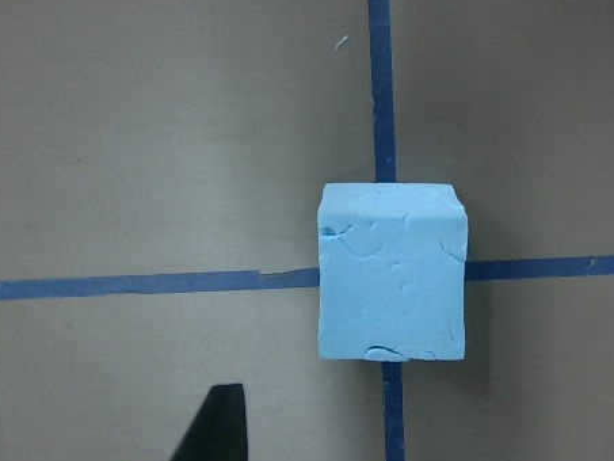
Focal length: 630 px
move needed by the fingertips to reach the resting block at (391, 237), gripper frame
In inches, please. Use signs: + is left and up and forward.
(+0.4, +0.8, +3.5)
